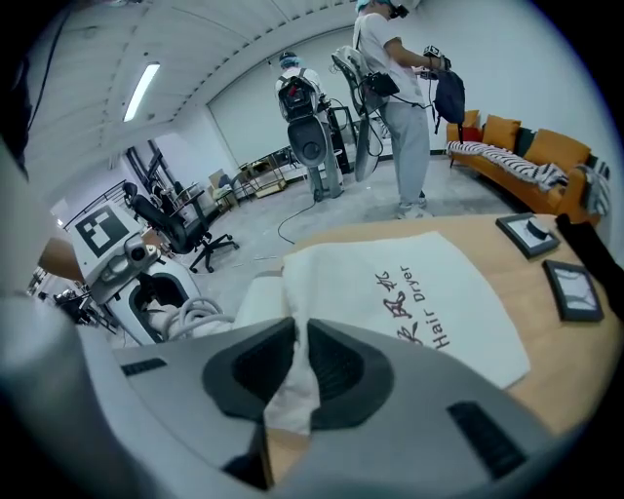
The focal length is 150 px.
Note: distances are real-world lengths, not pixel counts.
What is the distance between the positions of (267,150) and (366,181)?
2173 millimetres

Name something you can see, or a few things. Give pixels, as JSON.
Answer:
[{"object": "ceiling light strip", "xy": [143, 89]}, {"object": "orange sofa", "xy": [526, 135]}]

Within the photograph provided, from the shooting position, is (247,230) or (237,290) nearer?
(237,290)

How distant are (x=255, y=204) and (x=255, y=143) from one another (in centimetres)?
135.0

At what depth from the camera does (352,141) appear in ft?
6.71

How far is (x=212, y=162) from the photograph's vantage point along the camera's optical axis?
2.85 m

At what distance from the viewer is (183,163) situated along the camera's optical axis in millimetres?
2863

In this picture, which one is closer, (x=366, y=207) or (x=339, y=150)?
(x=366, y=207)

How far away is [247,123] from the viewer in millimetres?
2323

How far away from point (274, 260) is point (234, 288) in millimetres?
381

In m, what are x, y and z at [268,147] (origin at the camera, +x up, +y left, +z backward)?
(2.072, 0.733, -2.603)

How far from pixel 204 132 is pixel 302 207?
3.16 metres

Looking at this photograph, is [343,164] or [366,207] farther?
[343,164]

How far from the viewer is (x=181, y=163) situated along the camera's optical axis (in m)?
2.86

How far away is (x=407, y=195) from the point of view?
867mm

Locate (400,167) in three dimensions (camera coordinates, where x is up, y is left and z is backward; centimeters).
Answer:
(53.1, -61.4, -77.9)

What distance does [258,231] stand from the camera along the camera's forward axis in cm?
164.9

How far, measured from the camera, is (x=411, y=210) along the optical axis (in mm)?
929
